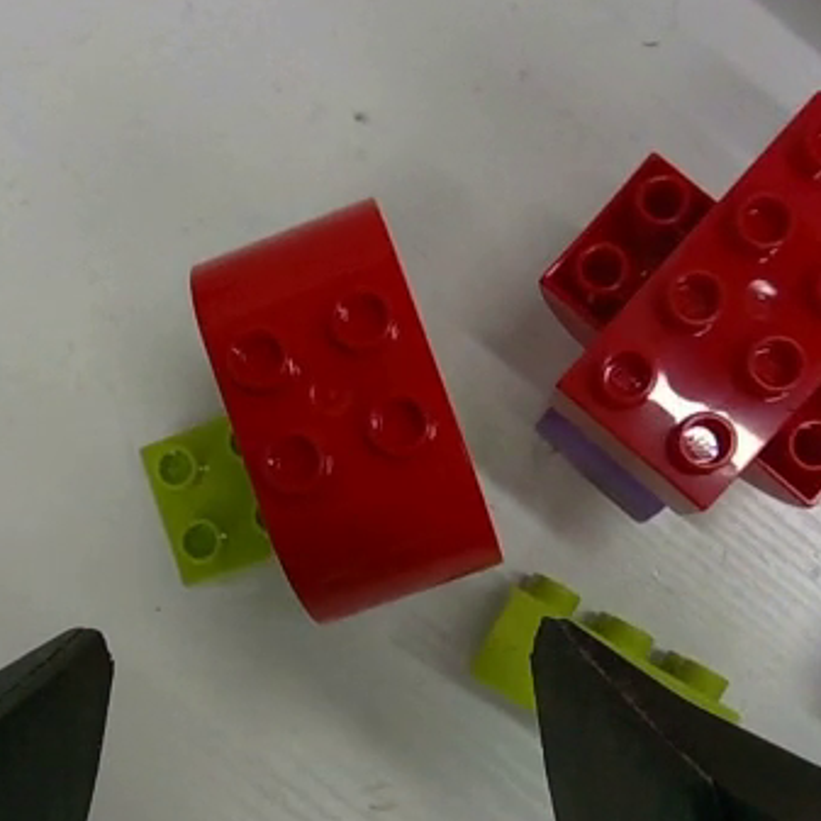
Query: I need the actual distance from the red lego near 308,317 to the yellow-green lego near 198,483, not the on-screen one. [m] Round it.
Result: Roughly 0.07 m
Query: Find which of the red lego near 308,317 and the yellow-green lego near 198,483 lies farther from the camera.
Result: The yellow-green lego
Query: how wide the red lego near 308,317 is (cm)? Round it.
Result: Roughly 3 cm
